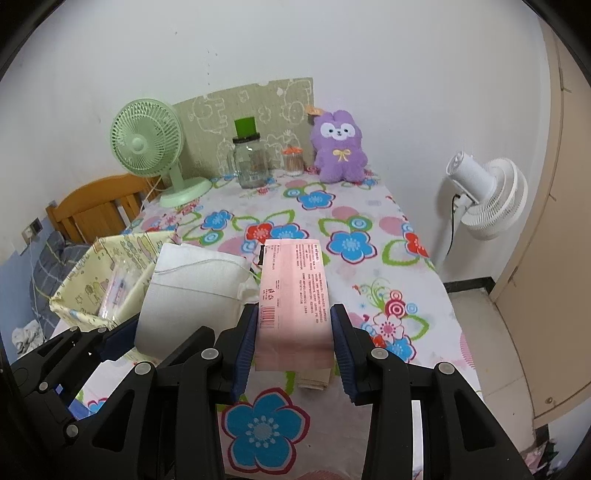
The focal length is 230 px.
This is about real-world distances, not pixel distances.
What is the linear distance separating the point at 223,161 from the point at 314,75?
39.1 cm

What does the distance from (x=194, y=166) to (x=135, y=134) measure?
0.297 meters

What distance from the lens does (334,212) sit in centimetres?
44.0

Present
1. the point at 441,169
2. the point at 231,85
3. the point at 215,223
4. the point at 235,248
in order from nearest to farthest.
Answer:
the point at 235,248
the point at 215,223
the point at 231,85
the point at 441,169

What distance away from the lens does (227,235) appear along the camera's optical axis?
422mm

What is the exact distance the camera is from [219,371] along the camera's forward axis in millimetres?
72

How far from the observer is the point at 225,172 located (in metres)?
0.697

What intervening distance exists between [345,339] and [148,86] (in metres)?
0.854

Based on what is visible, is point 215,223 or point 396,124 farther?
point 396,124

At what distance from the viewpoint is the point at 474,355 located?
76.2cm

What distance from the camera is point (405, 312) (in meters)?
0.250

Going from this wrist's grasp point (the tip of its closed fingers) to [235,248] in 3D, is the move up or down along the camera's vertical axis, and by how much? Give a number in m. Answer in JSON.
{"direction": "up", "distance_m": 0.045}

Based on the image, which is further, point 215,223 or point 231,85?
point 231,85

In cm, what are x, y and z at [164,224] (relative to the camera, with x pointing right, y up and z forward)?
(-31.8, 7.1, 49.7)

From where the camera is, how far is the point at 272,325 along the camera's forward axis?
0.111m

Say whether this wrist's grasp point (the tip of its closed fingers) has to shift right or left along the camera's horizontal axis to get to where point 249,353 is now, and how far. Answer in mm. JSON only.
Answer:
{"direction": "left", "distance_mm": 20}

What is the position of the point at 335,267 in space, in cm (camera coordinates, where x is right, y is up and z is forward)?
(6.1, -2.1, 32.3)

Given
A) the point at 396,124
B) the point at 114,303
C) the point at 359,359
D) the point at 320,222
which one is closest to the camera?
the point at 359,359

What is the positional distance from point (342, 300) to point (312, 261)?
0.508 ft

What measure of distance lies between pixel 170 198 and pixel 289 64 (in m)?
0.515

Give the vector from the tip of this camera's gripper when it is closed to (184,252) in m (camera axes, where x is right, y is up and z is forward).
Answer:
(-0.078, 0.037, 0.020)

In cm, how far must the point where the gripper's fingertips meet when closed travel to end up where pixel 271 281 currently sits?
2.4

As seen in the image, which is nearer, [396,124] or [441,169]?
[396,124]

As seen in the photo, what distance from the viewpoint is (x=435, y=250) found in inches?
33.86

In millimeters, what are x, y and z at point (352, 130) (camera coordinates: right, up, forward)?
(156, 322, 521)

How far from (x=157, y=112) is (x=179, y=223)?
0.277m

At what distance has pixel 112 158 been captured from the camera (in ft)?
2.028
